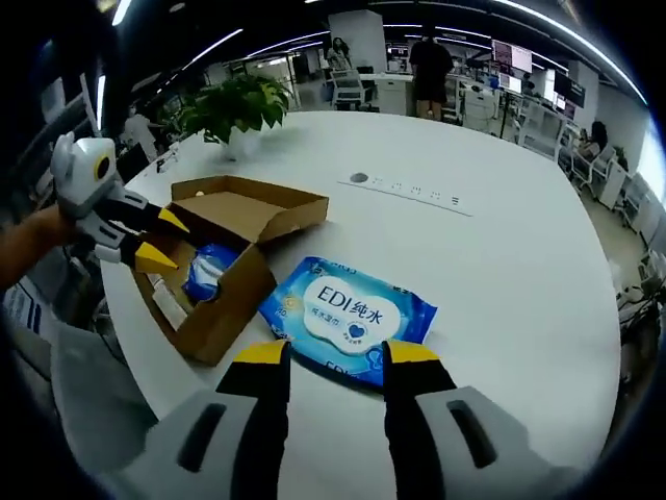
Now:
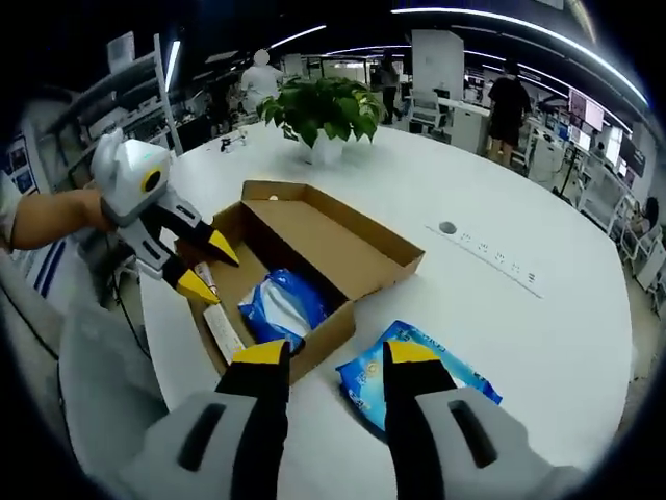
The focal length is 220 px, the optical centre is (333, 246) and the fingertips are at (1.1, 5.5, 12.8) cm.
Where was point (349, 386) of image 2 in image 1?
[271, 322]
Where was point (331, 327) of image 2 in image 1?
[242, 270]
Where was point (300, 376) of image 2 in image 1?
[238, 330]
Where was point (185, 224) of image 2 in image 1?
[135, 208]
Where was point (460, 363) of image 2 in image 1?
[374, 279]
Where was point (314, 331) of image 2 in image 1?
[225, 275]
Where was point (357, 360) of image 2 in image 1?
[273, 297]
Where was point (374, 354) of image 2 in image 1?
[288, 289]
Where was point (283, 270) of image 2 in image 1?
[210, 245]
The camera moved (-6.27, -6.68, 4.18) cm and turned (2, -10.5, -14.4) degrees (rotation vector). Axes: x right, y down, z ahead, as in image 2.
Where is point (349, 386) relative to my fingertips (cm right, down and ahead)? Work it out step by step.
In image 1: (271, 322)
Lens distortion: too large to triangulate
Estimated depth ~ 19.1 cm
Right of the camera ~ 1.6 cm
Down from the camera ~ 14.4 cm
Offset = (right, down, depth) - fingertips = (1.6, 14.4, 19.1) - (1.1, 5.5, 12.8) = (0.5, 8.9, 6.3) cm
Between the fingers? no
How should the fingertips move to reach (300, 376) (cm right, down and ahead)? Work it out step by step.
In image 1: (238, 330)
Lens distortion: too large to triangulate
Estimated depth ~ 22.7 cm
Right of the camera ~ -4.0 cm
Down from the camera ~ 15.6 cm
Offset = (right, down, depth) - fingertips = (-4.0, 15.6, 22.7) - (1.1, 5.5, 12.8) = (-5.1, 10.1, 9.9) cm
Between the fingers? no
